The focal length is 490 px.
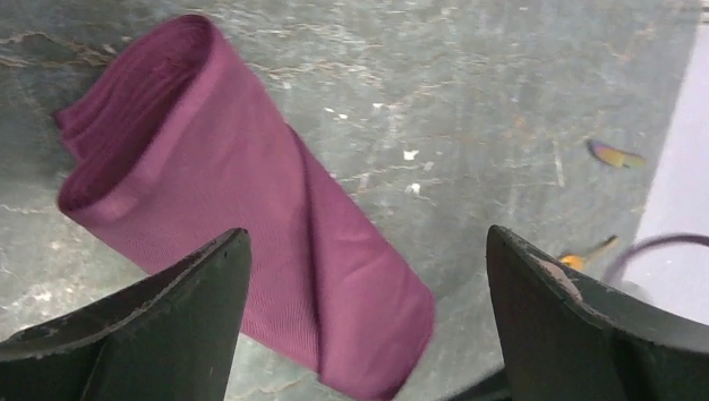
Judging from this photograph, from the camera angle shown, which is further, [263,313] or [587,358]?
[263,313]

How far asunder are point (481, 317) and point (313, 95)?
0.29 meters

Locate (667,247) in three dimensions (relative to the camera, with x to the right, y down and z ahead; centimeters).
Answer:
(48.4, 7.3, 73.9)

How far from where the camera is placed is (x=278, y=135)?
8.59 inches

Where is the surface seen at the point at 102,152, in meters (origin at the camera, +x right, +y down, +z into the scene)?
(-0.086, -0.017, 0.169)

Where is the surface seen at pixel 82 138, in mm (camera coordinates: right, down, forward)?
(-93, -21, 168)

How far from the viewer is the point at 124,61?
0.577 ft

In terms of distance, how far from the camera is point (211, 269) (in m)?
0.11

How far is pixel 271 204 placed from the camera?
0.22m

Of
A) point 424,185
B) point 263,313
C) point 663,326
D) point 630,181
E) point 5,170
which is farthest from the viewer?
point 630,181

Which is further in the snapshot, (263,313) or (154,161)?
(263,313)

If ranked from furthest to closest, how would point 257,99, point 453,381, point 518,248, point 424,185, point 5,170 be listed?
1. point 453,381
2. point 424,185
3. point 257,99
4. point 5,170
5. point 518,248

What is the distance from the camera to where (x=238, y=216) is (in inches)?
8.35

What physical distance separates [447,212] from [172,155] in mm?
227

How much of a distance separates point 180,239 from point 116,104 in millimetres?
55

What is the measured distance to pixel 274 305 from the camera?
239 millimetres

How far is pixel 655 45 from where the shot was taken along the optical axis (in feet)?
1.94

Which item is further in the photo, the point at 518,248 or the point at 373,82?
the point at 373,82

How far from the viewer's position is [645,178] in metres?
0.70

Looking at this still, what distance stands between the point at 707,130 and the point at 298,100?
0.75 metres

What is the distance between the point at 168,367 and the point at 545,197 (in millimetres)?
440

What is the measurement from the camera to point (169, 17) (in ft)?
0.61

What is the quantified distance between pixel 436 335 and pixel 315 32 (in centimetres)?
26.0
